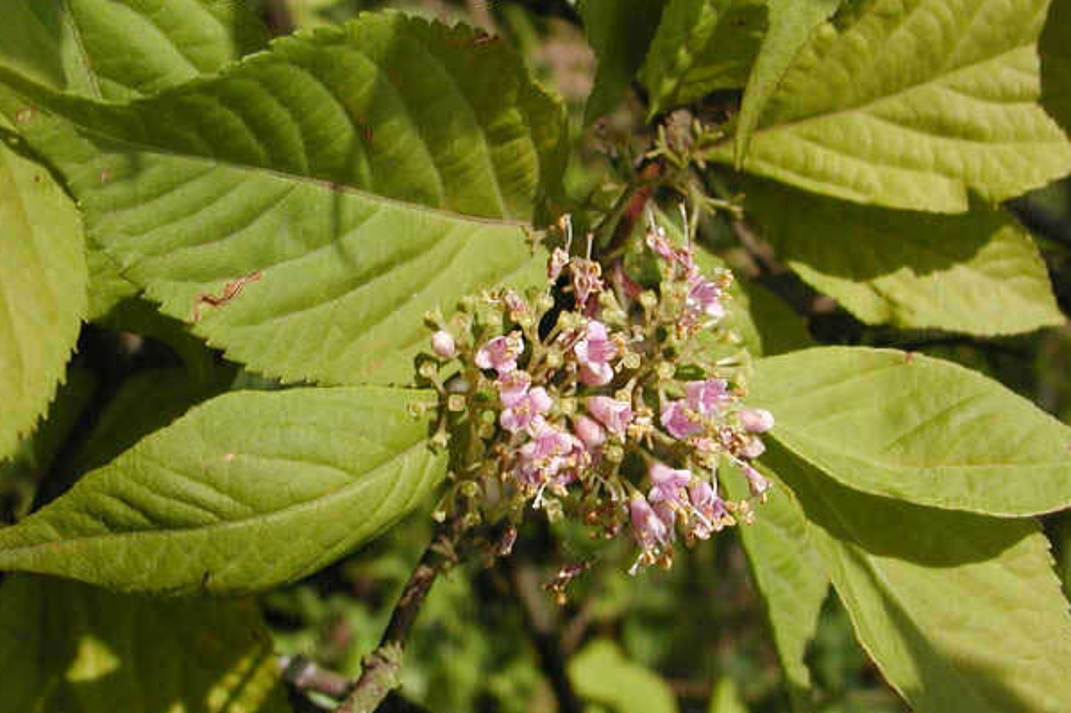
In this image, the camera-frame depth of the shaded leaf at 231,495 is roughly 10.9 inches.
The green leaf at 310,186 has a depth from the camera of 11.4 inches.
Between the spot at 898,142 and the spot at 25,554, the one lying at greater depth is the spot at 898,142.
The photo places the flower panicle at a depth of 11.7 inches.
